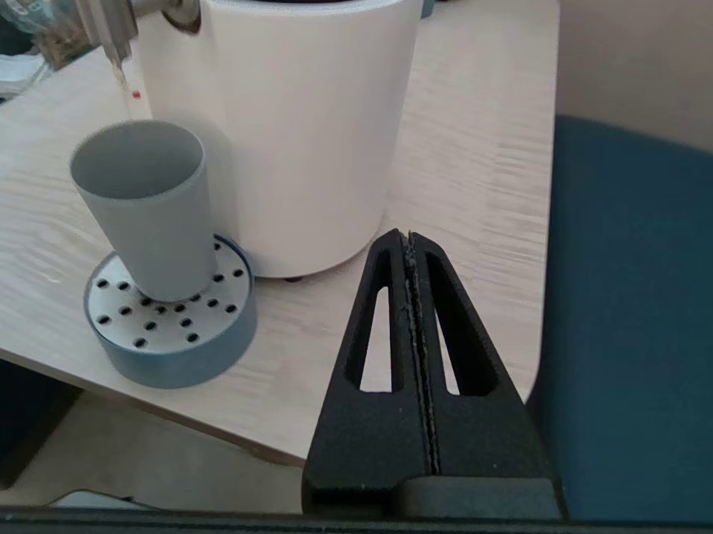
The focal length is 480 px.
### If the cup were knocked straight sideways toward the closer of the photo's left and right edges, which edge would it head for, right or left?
left

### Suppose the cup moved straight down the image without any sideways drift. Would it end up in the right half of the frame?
no

